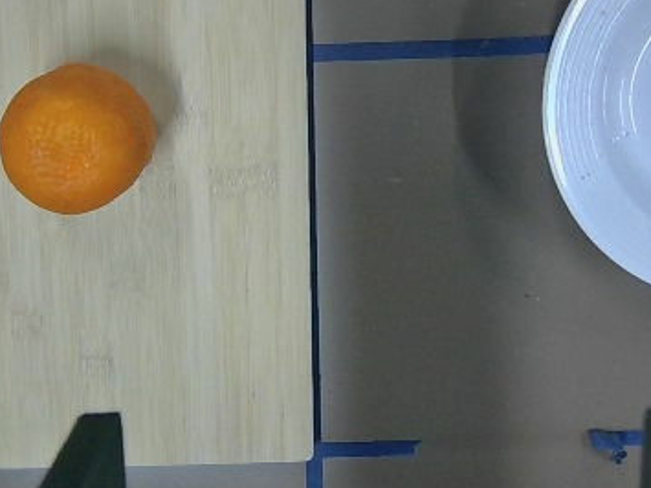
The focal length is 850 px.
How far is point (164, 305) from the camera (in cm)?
48.0
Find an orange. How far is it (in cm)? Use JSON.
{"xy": [77, 133], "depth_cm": 40.1}
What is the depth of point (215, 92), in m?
0.461
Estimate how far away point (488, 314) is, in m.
0.499
